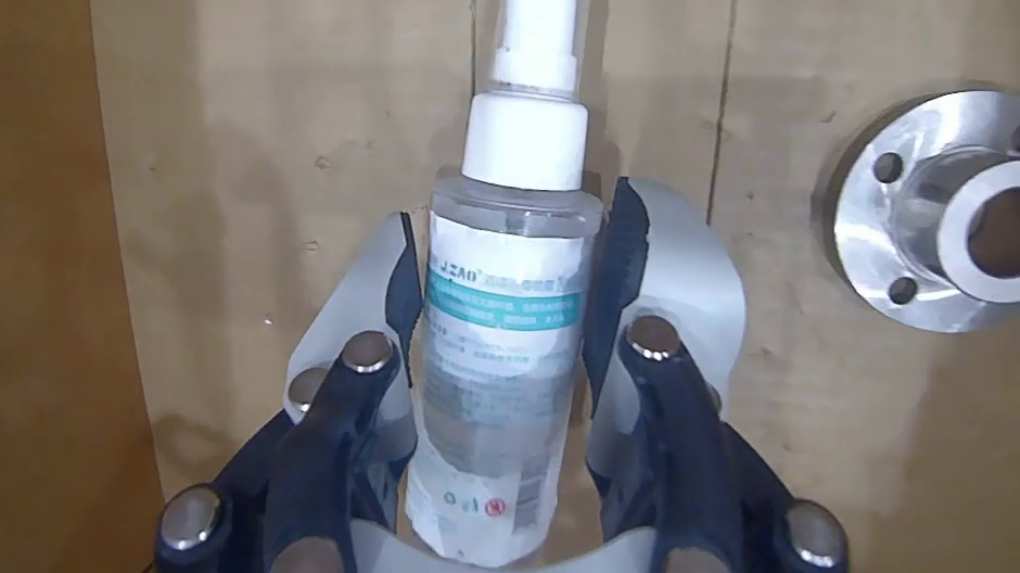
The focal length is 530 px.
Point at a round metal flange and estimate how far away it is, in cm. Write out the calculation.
Position in the image: (955, 211)
Edge pixels: (895, 107), (1017, 307)
Size in pixels = sqrt((1017 - 895)**2 + (307 - 107)**2) = 234 px
True size ~ 4.8 cm
Distance from the camera = focal length * true size / size in pixels = 530 * 4.8 / 234 = 10.9 cm
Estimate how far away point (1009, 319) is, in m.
0.124
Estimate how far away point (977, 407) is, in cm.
13.0
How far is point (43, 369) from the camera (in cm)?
14.3
